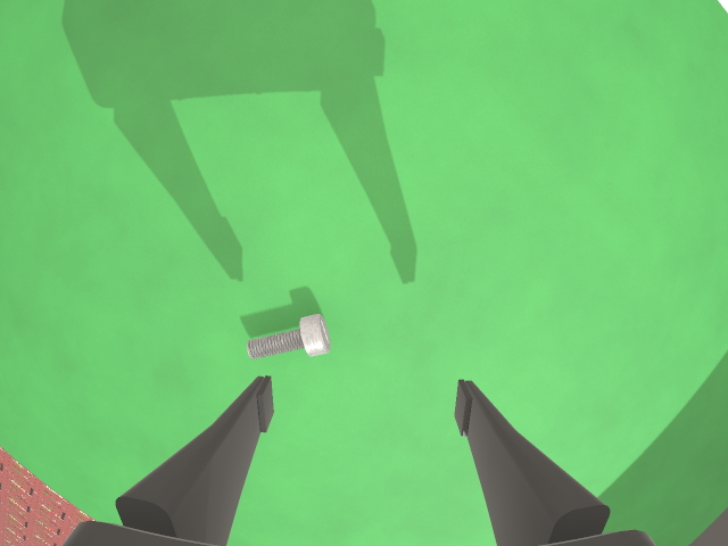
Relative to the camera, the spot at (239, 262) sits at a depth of 7.9 in.
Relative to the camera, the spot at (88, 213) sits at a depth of 7.6 in.
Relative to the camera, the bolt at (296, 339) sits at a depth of 7.7 in.
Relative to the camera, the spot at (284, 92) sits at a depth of 7.0 in.
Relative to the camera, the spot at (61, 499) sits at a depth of 58.2 in.
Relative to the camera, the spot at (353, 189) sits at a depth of 7.5 in.
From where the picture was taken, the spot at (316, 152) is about 7.3 in away.
